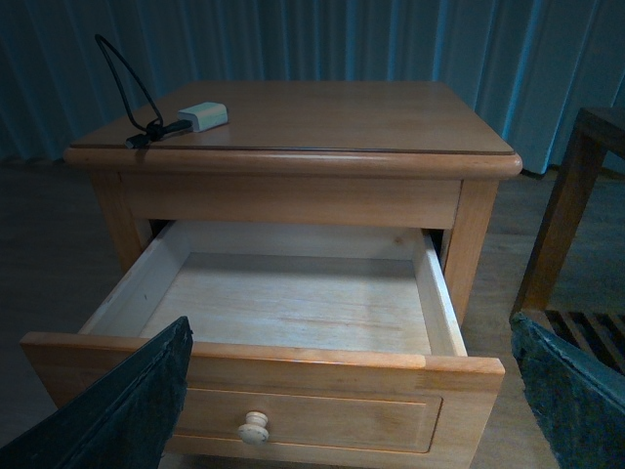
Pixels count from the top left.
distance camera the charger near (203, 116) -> Seen from the camera, the charger near (203, 116) lies at a depth of 447 millimeters.
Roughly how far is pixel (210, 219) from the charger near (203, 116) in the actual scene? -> distance from pixel (210, 219) to the charger near (203, 116) is roughly 119 millimeters
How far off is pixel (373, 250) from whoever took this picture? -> The distance from the camera to pixel (373, 250) is 559 millimeters.
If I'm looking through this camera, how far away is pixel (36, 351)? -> From the lens, pixel (36, 351) is about 307 millimeters away.
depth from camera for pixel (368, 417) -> The photo places pixel (368, 417) at a depth of 313 millimeters.
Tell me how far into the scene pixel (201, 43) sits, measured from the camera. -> Pixel (201, 43) lies at roughly 1427 millimeters from the camera.
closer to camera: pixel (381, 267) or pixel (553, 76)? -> In this photo, of pixel (381, 267) and pixel (553, 76), the one closer to the camera is pixel (381, 267).
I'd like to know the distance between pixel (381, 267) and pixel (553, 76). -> The estimated distance from pixel (553, 76) to pixel (381, 267) is 1248 millimeters.
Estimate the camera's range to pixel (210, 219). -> Measured from the camera, pixel (210, 219) is 453 millimeters away.
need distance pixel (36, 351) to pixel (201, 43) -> A string stretched from pixel (36, 351) to pixel (201, 43) would measure 1398 millimeters.
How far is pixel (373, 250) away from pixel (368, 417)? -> Measured point to point, pixel (373, 250) and pixel (368, 417) are 280 millimeters apart.
